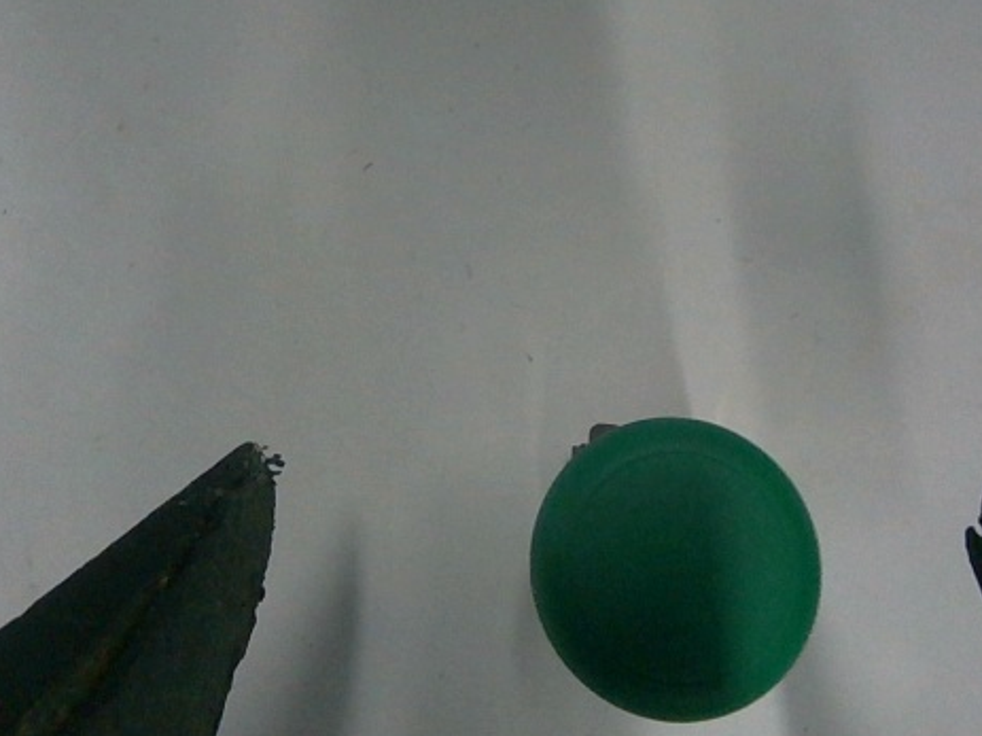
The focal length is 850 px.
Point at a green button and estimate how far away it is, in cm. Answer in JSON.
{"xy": [673, 548], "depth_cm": 10.9}
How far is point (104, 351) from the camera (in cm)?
19.4
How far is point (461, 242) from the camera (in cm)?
20.1
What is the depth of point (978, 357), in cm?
19.4
